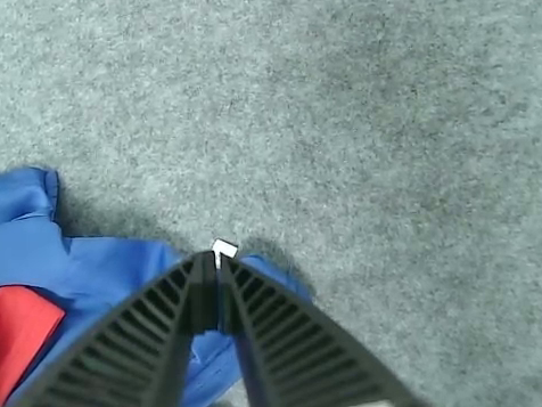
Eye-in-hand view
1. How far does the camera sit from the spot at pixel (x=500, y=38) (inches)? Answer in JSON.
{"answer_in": 11.0}
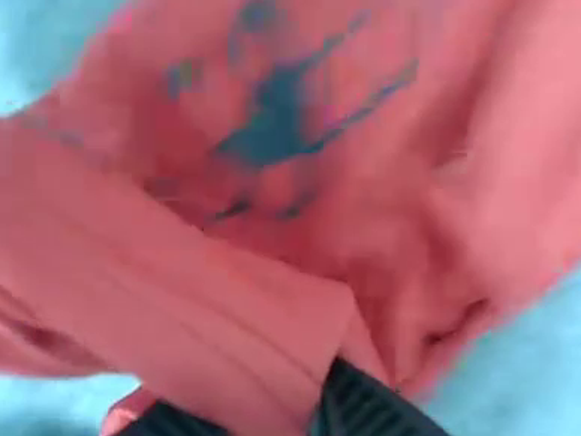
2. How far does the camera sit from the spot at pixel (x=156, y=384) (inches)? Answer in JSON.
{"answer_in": 4.3}
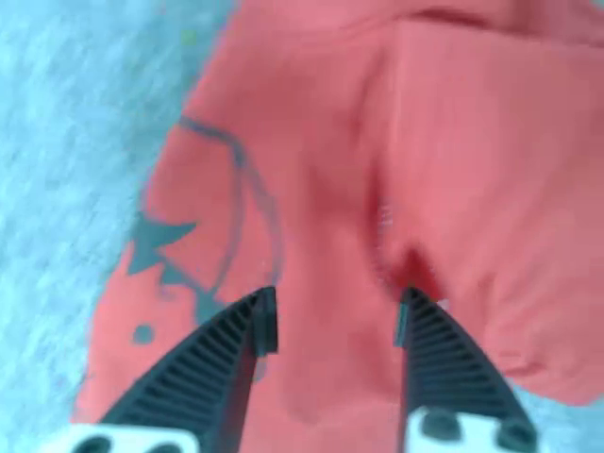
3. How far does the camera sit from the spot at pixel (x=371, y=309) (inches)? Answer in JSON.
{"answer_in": 6.1}
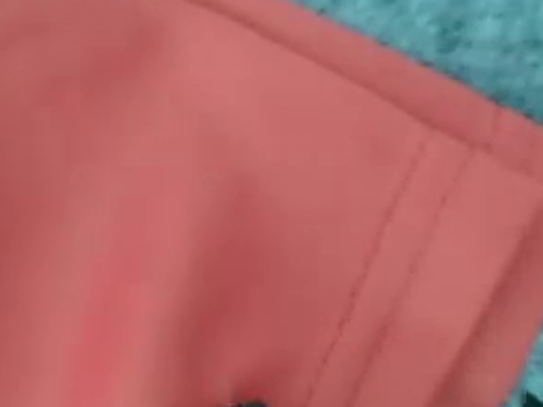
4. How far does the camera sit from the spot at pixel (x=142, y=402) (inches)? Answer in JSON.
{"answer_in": 4.9}
